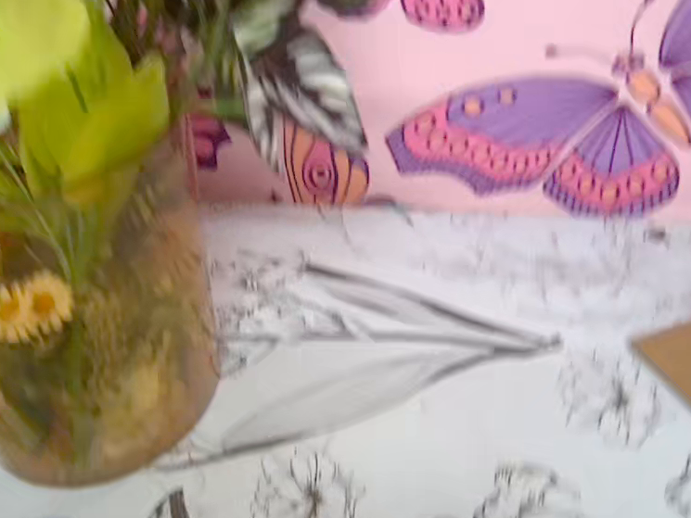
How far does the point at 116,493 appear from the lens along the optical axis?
0.300 m

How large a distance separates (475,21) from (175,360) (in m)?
0.290

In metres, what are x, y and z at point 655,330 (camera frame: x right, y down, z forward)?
(0.173, 0.039, 0.374)

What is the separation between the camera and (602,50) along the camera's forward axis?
436 millimetres

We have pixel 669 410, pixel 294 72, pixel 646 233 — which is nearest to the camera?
pixel 294 72

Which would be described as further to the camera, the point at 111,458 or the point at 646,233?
the point at 646,233

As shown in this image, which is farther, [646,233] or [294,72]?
[646,233]

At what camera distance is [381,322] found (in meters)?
0.386

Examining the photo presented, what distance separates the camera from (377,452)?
316 mm

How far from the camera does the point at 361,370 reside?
35.8cm

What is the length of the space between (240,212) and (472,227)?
0.175 metres

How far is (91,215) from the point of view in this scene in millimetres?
221

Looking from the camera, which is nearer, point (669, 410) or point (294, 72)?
point (294, 72)

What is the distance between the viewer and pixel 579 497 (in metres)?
0.296

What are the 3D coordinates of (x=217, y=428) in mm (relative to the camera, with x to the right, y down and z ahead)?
(-71, 86, 330)

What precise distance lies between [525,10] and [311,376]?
0.265m

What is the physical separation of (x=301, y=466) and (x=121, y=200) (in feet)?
0.515

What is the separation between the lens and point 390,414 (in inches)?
13.17

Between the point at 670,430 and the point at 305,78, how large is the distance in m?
0.240

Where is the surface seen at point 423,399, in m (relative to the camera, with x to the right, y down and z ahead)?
(0.040, 0.072, 0.341)

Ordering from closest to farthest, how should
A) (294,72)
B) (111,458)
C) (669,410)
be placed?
(294,72) → (111,458) → (669,410)

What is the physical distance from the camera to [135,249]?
9.82 inches

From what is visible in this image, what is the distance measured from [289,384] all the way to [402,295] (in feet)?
0.319
